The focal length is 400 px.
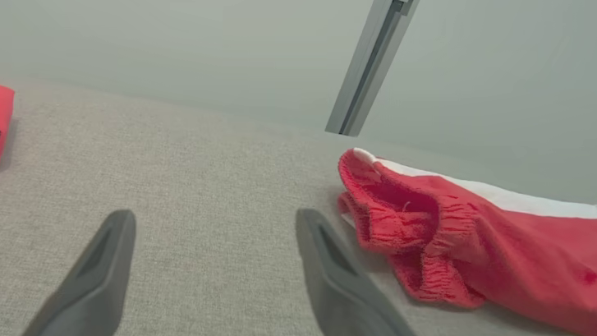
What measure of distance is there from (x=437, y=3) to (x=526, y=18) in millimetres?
149

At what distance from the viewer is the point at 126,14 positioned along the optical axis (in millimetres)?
599

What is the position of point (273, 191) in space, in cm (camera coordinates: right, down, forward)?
(-2.0, 1.8, 31.0)

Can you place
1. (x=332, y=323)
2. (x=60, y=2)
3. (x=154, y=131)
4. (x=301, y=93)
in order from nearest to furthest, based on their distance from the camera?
(x=332, y=323)
(x=154, y=131)
(x=60, y=2)
(x=301, y=93)

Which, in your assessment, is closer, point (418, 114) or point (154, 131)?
point (154, 131)

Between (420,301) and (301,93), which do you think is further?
(301,93)

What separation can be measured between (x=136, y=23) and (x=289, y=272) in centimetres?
52.8

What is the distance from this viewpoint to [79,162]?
27.3 centimetres

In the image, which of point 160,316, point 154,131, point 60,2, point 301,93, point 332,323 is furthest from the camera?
point 301,93

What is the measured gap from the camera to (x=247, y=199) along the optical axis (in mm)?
292

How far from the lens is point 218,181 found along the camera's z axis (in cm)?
30.1

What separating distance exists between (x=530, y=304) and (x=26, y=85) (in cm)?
45.0

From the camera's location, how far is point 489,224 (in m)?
0.248

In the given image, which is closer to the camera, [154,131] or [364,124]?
[154,131]

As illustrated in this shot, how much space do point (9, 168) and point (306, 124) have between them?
0.556 metres

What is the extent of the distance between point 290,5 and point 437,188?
1.539 ft

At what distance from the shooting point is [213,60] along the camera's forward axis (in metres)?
0.663

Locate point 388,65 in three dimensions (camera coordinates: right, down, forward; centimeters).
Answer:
(14.7, -17.2, 72.4)

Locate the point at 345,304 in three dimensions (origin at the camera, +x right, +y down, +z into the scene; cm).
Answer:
(0.8, 2.5, 7.8)

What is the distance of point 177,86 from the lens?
0.677 meters

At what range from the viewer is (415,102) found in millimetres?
769

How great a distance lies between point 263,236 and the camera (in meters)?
0.263

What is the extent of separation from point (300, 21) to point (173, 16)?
0.199 meters
